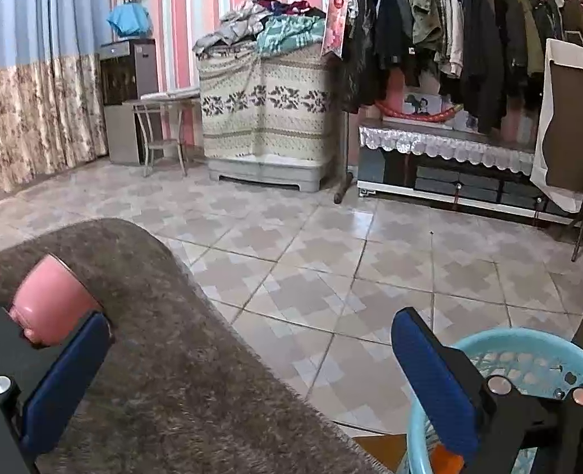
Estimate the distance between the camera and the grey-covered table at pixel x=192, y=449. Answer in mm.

196

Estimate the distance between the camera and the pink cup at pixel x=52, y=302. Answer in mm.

239

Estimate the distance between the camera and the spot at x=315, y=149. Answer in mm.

1886

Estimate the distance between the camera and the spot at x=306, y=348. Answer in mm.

949

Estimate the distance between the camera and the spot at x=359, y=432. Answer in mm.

703

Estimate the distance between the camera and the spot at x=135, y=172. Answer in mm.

2338

